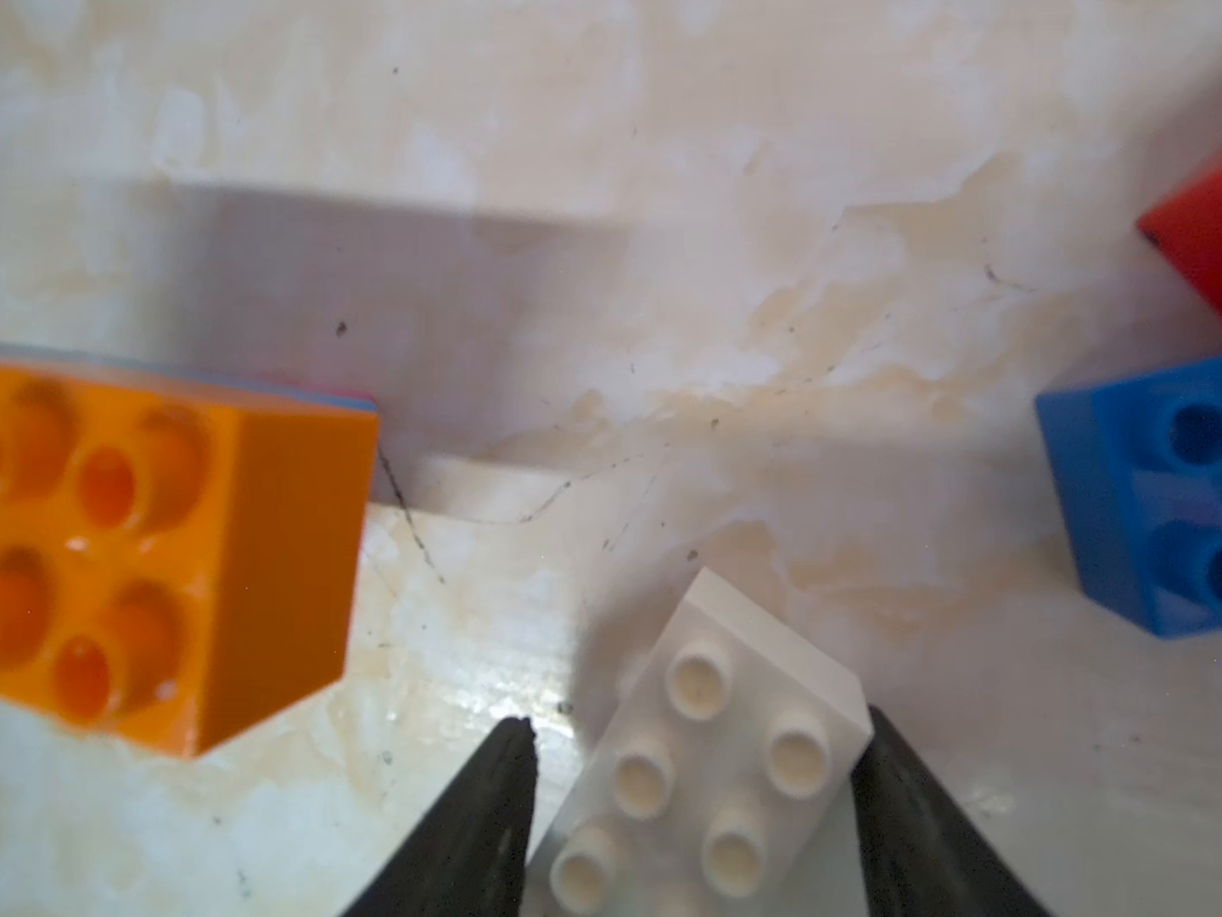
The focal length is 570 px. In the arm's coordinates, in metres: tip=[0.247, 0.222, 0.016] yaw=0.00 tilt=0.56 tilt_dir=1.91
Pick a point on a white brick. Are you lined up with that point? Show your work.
White brick: pixel (716, 779)
Going straight down, the gripper lands at: (696, 751)
Offset right in the picture ~ 0.006 m
Offset up in the picture ~ 0.003 m
Picture right, in the arm's axes = (cos(yaw), sin(yaw)) = (cos(0.00), sin(0.00)) = (1.000, 0.000)
Picture up, in the arm's axes = (-sin(yaw), cos(yaw)) = (0.000, 1.000)
Move = offset right * picture right + offset up * picture up = 0.006 * (1.000, 0.000) + 0.003 * (0.000, 1.000) = (0.006, 0.003) m
Goal = tip + move = (0.247, 0.222) + (0.006, 0.003) = (0.253, 0.225) m
Length of the move = sqrt(0.006**2 + 0.003**2) = 0.007 m
Lined up (within 0.02 m)? 0.007 < 0.02, so yes
